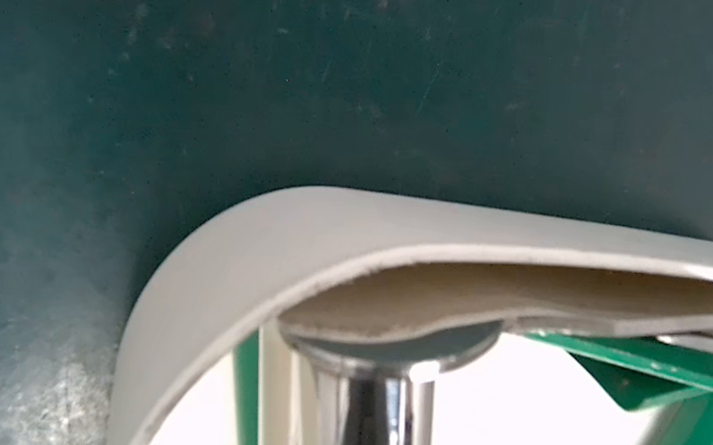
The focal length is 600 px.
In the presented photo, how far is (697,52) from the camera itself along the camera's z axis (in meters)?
0.185

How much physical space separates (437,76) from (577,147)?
0.052 m

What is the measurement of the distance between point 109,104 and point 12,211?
0.105 feet

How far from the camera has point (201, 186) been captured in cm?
15.1

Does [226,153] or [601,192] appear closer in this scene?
[226,153]

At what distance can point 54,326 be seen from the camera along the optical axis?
0.491ft

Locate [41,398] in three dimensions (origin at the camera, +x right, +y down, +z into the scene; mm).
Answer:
(-80, 42, 154)

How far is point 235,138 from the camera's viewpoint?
15.0 cm

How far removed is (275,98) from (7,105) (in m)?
0.059

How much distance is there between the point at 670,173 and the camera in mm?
196

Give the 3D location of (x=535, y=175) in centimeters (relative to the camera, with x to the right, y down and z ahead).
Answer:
(5.3, -1.3, 18.0)

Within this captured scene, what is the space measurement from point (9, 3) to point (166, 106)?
3.6 cm

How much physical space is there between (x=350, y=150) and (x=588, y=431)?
0.441 ft

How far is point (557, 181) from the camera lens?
183 millimetres

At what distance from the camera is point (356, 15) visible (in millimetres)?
150

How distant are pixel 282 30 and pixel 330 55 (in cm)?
1.3

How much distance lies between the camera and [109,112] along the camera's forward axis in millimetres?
139

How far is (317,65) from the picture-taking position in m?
0.151

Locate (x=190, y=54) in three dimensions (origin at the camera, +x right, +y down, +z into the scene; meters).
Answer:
(-0.038, -0.037, 0.141)

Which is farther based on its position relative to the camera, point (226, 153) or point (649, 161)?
point (649, 161)

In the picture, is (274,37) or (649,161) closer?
(274,37)
